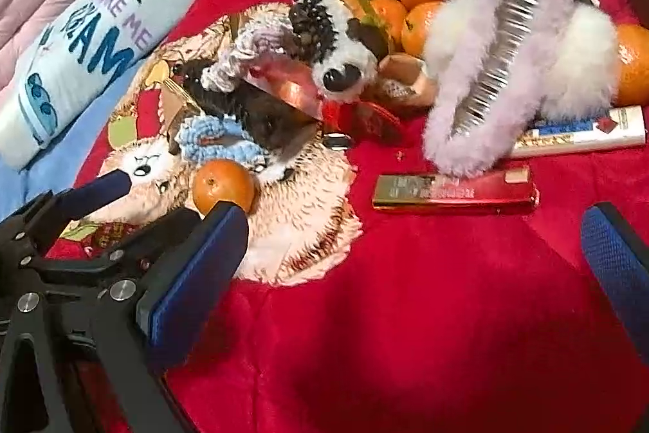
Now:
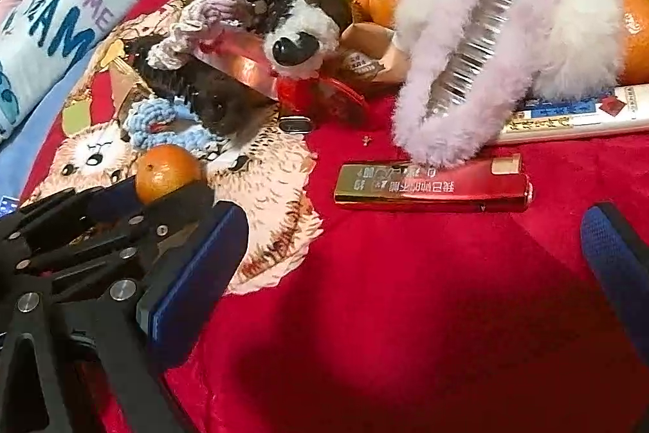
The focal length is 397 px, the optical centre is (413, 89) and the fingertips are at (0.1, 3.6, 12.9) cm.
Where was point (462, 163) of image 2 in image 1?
[481, 173]
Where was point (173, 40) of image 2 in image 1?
[228, 66]
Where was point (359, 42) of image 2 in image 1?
[394, 71]
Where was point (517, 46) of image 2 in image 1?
[526, 76]
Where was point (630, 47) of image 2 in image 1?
[623, 75]
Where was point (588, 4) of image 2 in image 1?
[587, 39]
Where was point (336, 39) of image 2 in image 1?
[374, 69]
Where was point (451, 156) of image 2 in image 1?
[472, 167]
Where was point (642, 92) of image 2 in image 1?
[632, 113]
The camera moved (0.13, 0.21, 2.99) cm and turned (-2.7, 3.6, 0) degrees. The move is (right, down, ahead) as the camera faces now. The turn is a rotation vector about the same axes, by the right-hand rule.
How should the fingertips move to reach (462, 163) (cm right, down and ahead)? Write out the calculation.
In image 1: (481, 173)
Lens distortion: too large to triangulate
Estimated depth ≈ 14.1 cm
Right of the camera = (x - centre x) · depth / focal length = (462 - 413) · 14.1 / 397 = 1.7 cm
Down from the camera = (y - centre y) · depth / focal length = (163 - 89) · 14.1 / 397 = 2.6 cm
Offset = (right, down, depth) - fingertips = (1.7, 2.6, 14.1) - (0.1, 3.6, 12.9) = (1.6, -1.0, 1.2) cm
Is that point where the fingertips would close? maybe
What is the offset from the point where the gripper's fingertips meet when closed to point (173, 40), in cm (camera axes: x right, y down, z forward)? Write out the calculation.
In image 1: (228, 66)
Lens distortion: too large to triangulate
Estimated depth ≈ 17.4 cm
Right of the camera ≈ -12.2 cm
Down from the camera ≈ -2.5 cm
Offset = (right, down, depth) - fingertips = (-12.2, -2.5, 17.4) - (0.1, 3.6, 12.9) = (-12.3, -6.1, 4.5) cm
Is that point where the fingertips would close? no
